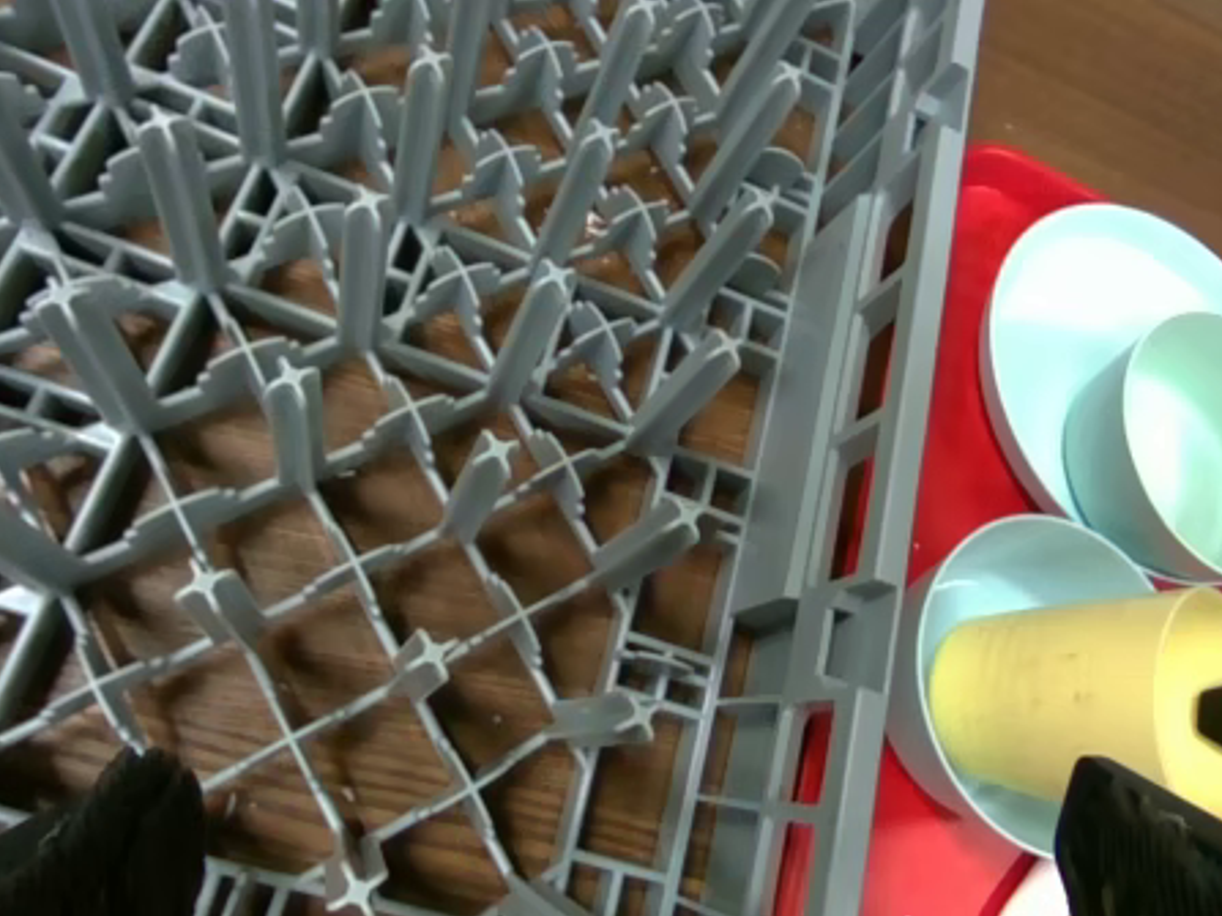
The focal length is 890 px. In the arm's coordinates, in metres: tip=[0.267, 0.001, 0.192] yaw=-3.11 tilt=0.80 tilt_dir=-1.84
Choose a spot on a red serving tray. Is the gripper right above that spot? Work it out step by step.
Red serving tray: at (941, 870)
Where the gripper would land: (440, 779)
Gap right in the picture: about 0.184 m
Gap up in the picture: about -0.031 m
Picture right, in the arm's axes = (cos(yaw), sin(yaw)) = (cos(-3.11), sin(-3.11)) = (-1.000, -0.032)
Picture up, in the arm's axes = (-sin(yaw), cos(yaw)) = (0.032, -1.000)
Move = gap right * picture right + gap up * picture up = 0.184 * (-1.000, -0.032) + (-0.031) * (0.032, -1.000) = (-0.185, 0.025) m
Goal = tip + move = (0.267, 0.001) + (-0.185, 0.025) = (0.082, 0.026) m
Distance to move = sqrt((-0.185)^2 + 0.025^2) = 0.187 m
Lined up (within 0.02 m)? 0.187 >= 0.02, so no
